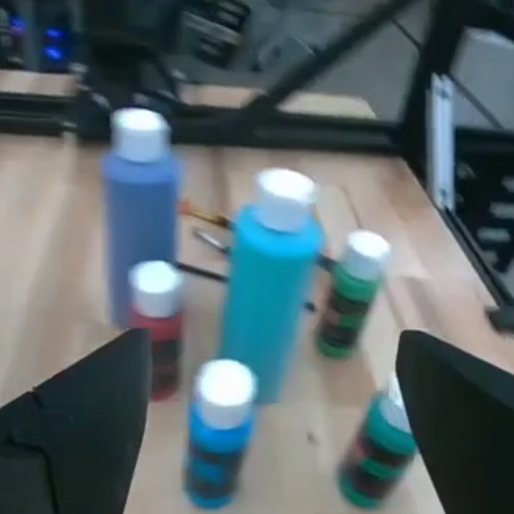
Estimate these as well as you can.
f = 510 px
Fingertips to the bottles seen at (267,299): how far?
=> 17.0 cm.
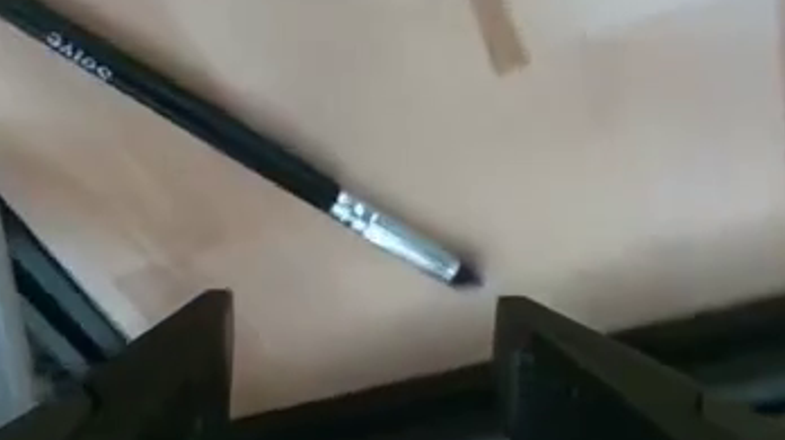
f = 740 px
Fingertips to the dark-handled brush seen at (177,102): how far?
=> 5.4 cm.
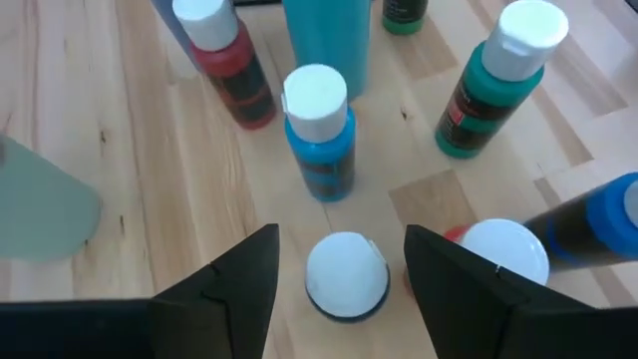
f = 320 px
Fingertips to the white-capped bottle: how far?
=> 1.4 cm.
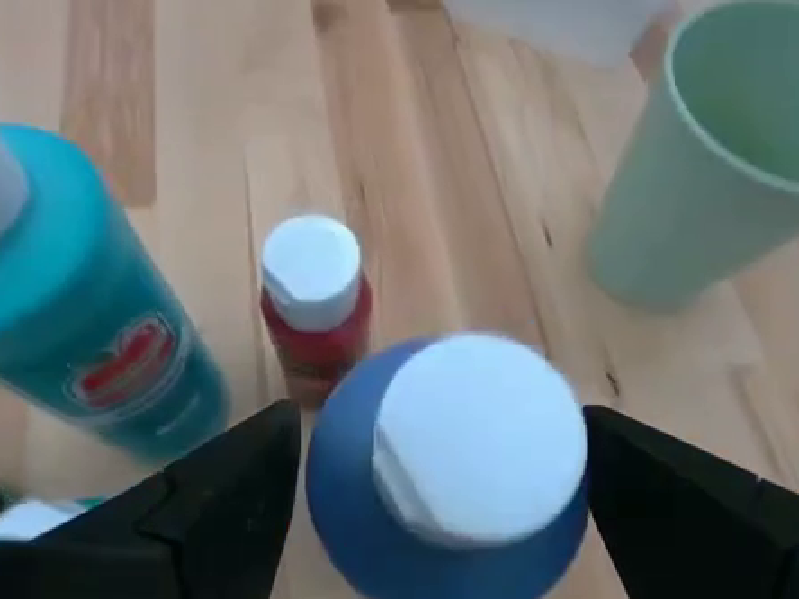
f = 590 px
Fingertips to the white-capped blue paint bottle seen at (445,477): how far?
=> 3.6 cm.
